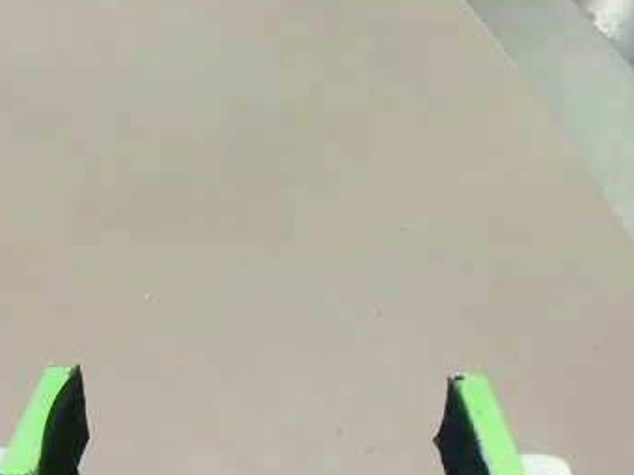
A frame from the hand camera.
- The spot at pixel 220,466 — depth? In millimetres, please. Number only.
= 473
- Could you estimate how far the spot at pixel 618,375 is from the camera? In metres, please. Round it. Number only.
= 0.52
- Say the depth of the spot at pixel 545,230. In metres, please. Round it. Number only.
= 0.59
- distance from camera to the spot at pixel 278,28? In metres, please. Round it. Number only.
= 0.71
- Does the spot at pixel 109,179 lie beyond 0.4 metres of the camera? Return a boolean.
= true
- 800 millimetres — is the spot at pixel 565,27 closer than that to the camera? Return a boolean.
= false
